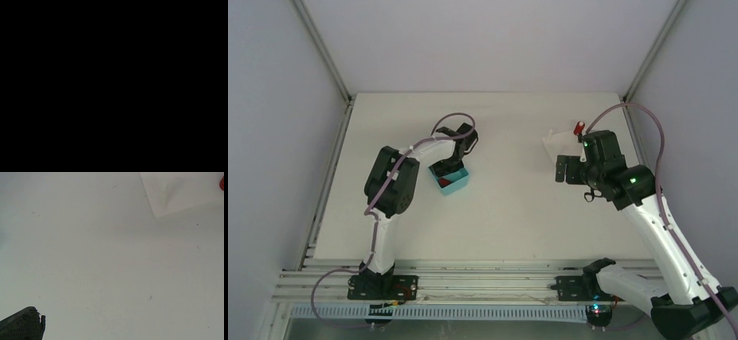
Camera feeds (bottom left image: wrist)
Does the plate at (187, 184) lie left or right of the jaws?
right

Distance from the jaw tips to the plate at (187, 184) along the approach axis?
31.2 cm

